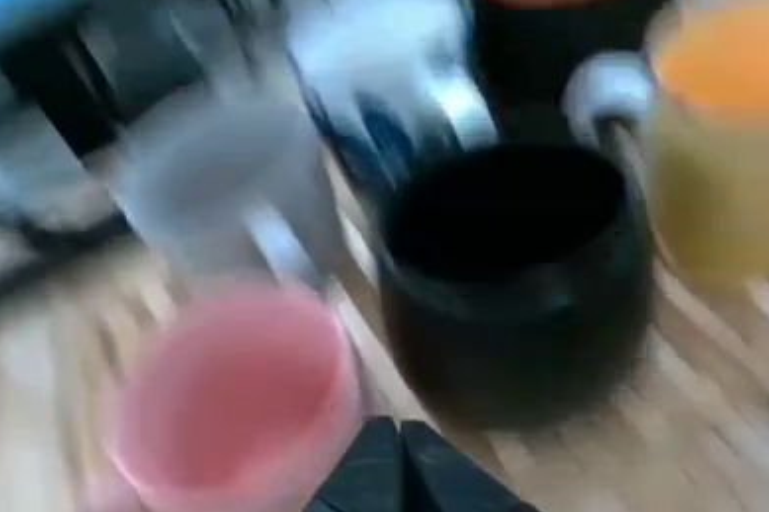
Question: In this image, is the black mug at (516, 238) narrower than 49 mm?
Answer: Nope.

